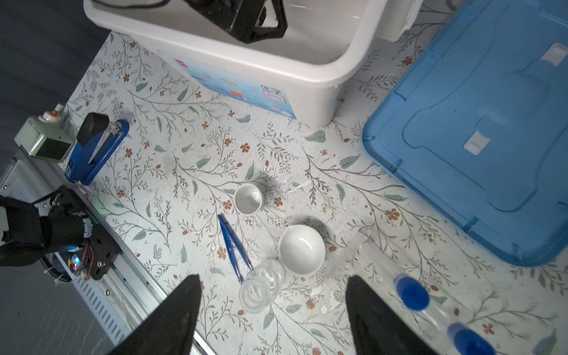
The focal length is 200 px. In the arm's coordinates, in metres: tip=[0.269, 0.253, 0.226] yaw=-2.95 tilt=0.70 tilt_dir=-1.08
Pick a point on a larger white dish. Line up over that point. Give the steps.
Larger white dish: pixel (302, 248)
Spot straight below the gripper: (305, 238)
Error right in the image ~ -0.006 m
Error up in the image ~ -0.015 m
Image right, in the arm's axes = (cos(yaw), sin(yaw)) = (cos(-2.95), sin(-2.95)) = (-0.982, -0.190)
Image up, in the arm's axes = (-sin(yaw), cos(yaw)) = (0.190, -0.982)
Move = error right * image right + error up * image up = -0.006 * (-0.982, -0.190) + (-0.015) * (0.190, -0.982) = (0.003, 0.016) m
Goal = tip + move = (0.269, 0.253) + (0.003, 0.016) = (0.272, 0.269) m
Distance to move = sqrt(0.003**2 + 0.016**2) = 0.016 m
Lined up before moving (within 0.02 m)? 0.016 < 0.02, so yes
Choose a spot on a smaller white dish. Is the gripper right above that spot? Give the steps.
Smaller white dish: pixel (248, 198)
Spot straight below the gripper: (305, 238)
Error right in the image ~ -0.089 m
Error up in the image ~ 0.056 m
Image right, in the arm's axes = (cos(yaw), sin(yaw)) = (cos(-2.95), sin(-2.95)) = (-0.982, -0.190)
Image up, in the arm's axes = (-sin(yaw), cos(yaw)) = (0.190, -0.982)
Move = error right * image right + error up * image up = -0.089 * (-0.982, -0.190) + 0.056 * (0.190, -0.982) = (0.098, -0.038) m
Goal = tip + move = (0.269, 0.253) + (0.098, -0.038) = (0.367, 0.215) m
Distance to move = sqrt(0.098**2 + (-0.038)**2) = 0.105 m
Lined up (within 0.02 m)? 0.105 >= 0.02, so no
